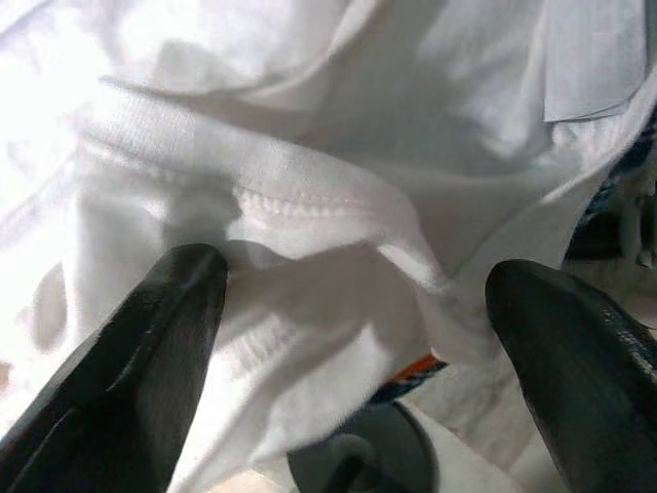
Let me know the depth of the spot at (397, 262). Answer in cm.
9.6 cm.
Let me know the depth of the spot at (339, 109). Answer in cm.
10.3 cm.
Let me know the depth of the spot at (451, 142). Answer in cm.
11.7 cm.
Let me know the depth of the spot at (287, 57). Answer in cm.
9.7 cm.
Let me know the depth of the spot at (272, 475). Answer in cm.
82.8 cm.
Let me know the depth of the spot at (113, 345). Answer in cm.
6.2 cm.
